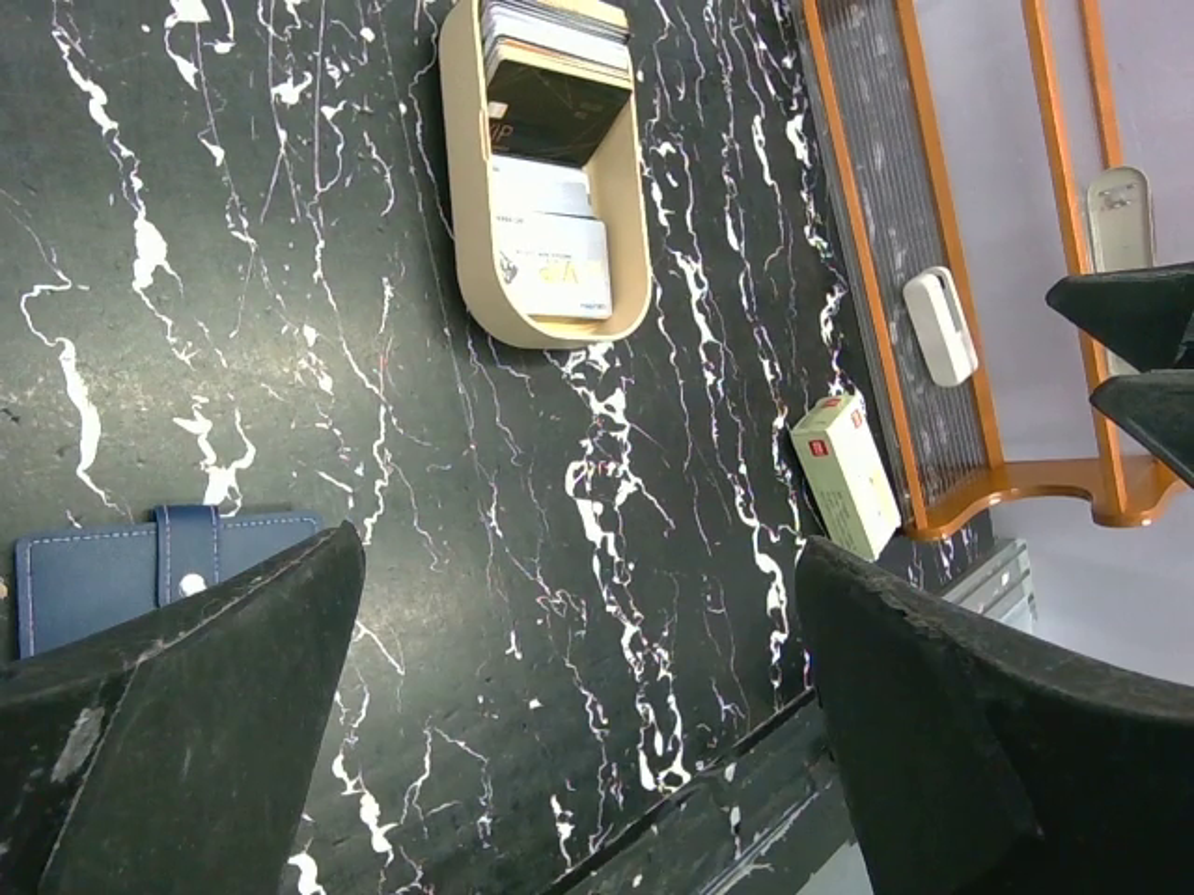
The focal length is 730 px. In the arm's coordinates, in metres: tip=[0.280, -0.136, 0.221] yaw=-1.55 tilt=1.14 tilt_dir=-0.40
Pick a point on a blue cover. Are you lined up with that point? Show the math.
Blue cover: at (84, 578)
Spot straight below the gripper: (257, 537)
Gap right in the picture ≈ -0.062 m
Gap up in the picture ≈ -0.015 m
Picture right, in the arm's axes = (cos(yaw), sin(yaw)) = (cos(-1.55), sin(-1.55)) = (0.021, -1.000)
Picture up, in the arm's axes = (-sin(yaw), cos(yaw)) = (1.000, 0.021)
Move = gap right × picture right + gap up × picture up = -0.062 × (0.021, -1.000) + (-0.015) × (1.000, 0.021) = (-0.016, 0.062) m
Goal = tip + move = (0.280, -0.136) + (-0.016, 0.062) = (0.264, -0.074) m
Length of the move = √((-0.016)² + 0.062²) = 0.064 m
Lined up (within 0.02 m)? 0.064 ≥ 0.02, so no
